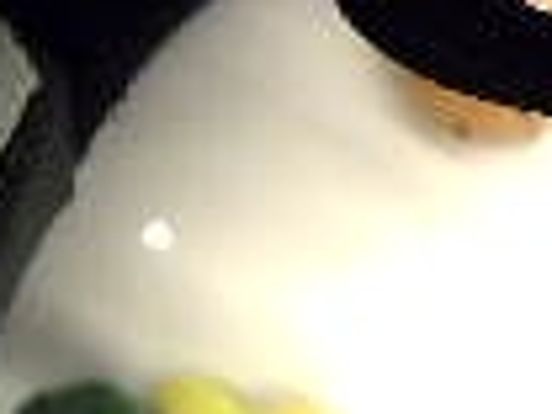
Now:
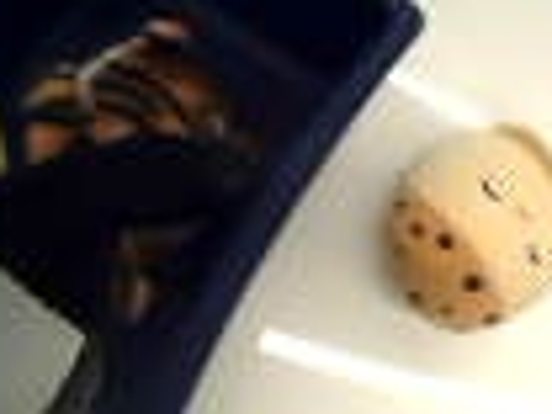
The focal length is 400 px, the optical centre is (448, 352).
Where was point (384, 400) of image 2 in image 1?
[373, 208]
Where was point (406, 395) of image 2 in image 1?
[406, 210]
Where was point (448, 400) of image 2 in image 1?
[467, 238]
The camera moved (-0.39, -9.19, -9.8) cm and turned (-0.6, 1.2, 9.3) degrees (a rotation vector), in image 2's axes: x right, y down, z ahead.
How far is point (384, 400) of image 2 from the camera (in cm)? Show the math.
In image 1: (373, 208)
Lens distortion: too large to triangulate
Depth by eye ≈ 26.8 cm
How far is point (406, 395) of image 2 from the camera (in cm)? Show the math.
In image 1: (406, 210)
Lens distortion: too large to triangulate
Depth by eye ≈ 27.3 cm
